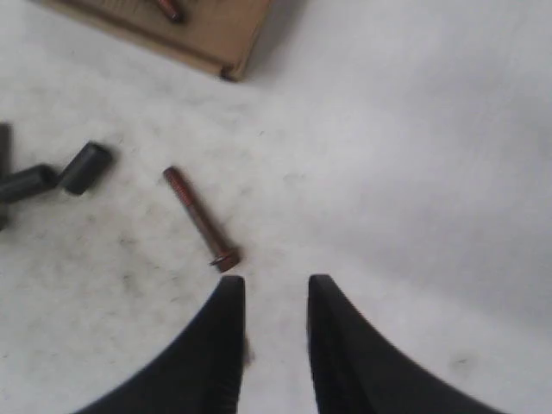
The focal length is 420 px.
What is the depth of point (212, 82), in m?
0.26
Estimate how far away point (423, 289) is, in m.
0.26
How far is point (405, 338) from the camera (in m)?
0.27
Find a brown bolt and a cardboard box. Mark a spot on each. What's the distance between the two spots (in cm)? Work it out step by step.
Brown bolt: at (227, 256), depth ≈ 25.8 cm
Cardboard box: at (216, 39), depth ≈ 25.6 cm
Offset in the image plane ≈ 13.2 cm
Depth offset = 25.8 - 25.6 = 0.2 cm
Distance = √(offset in the image plane² + depth offset²) = √(13.2² + 0.2²) = 13.2 cm
